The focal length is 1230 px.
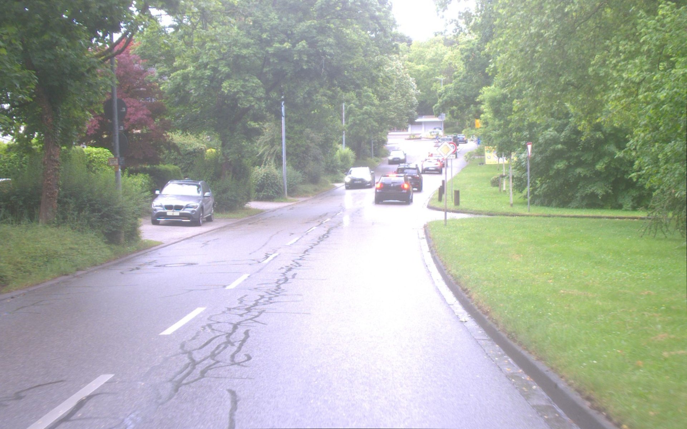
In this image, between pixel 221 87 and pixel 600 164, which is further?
pixel 600 164

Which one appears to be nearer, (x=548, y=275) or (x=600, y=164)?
(x=548, y=275)

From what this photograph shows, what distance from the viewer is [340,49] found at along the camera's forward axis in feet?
159

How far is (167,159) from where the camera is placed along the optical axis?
5111 cm

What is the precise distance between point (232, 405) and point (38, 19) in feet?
30.8

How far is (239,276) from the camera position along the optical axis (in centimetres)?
2224

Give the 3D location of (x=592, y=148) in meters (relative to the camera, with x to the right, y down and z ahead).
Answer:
(11.46, -2.82, 56.04)

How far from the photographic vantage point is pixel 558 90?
37.1 meters

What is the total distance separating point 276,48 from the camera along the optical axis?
4845 centimetres

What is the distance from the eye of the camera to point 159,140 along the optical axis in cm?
5100

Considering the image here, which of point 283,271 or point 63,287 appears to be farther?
point 283,271

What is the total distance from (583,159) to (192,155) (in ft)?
59.2

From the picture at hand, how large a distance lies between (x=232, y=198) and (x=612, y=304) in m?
37.6

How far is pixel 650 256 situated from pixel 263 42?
87.0 ft

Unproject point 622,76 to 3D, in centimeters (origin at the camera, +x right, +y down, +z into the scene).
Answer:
(801, -379, 3487)

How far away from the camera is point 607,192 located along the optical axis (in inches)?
2177

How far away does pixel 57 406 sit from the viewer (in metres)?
8.87

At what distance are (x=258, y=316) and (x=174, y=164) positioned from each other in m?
37.7

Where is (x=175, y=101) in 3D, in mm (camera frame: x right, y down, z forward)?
(-7348, -4764, 54239)

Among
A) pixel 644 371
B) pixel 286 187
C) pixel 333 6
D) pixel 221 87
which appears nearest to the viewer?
pixel 644 371

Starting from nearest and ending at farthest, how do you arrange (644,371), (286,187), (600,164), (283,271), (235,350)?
(644,371) → (235,350) → (283,271) → (600,164) → (286,187)

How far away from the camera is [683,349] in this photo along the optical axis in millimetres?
10419

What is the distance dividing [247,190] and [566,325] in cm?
3931
